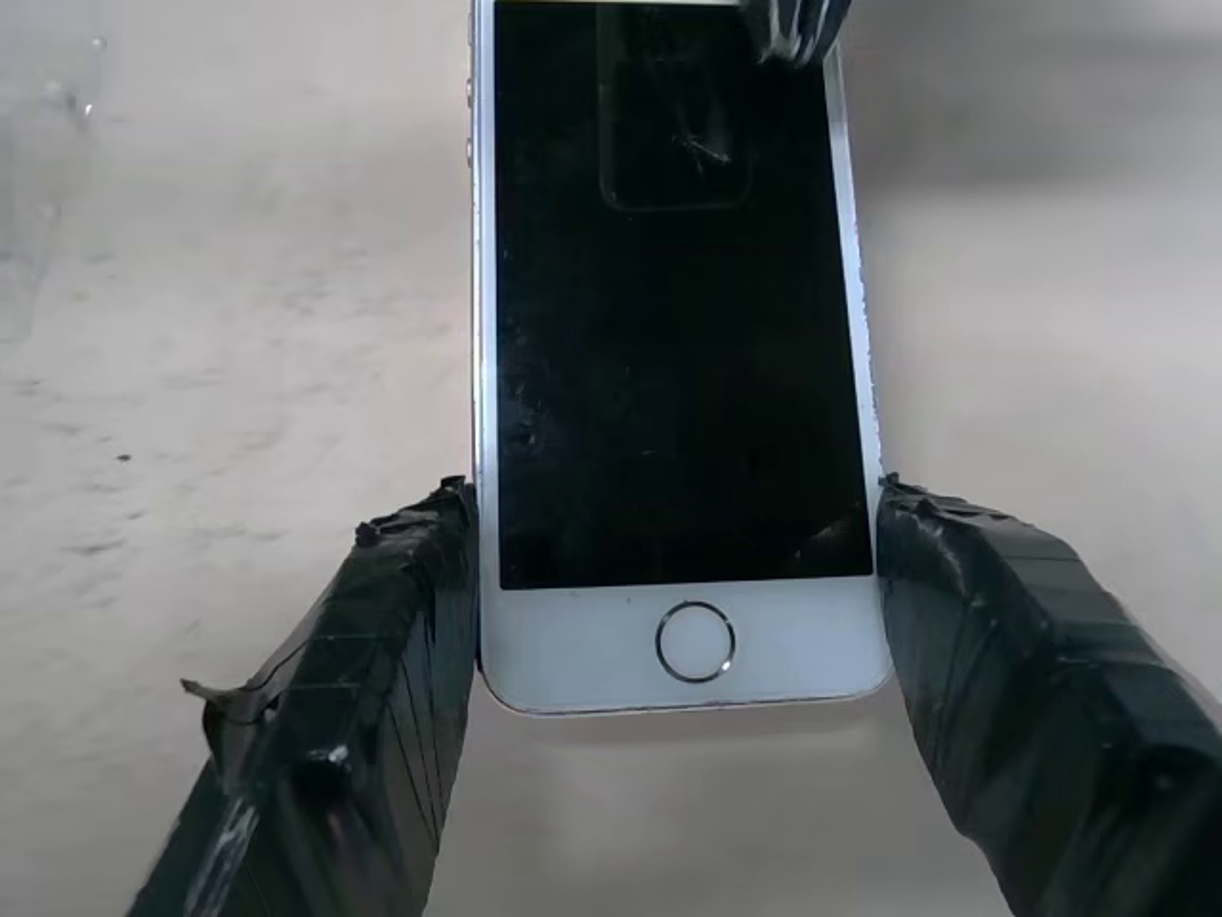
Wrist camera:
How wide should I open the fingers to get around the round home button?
10 mm or so.
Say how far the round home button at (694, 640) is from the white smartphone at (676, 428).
Best guess: 28 mm.
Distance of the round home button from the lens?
That's 97 mm.
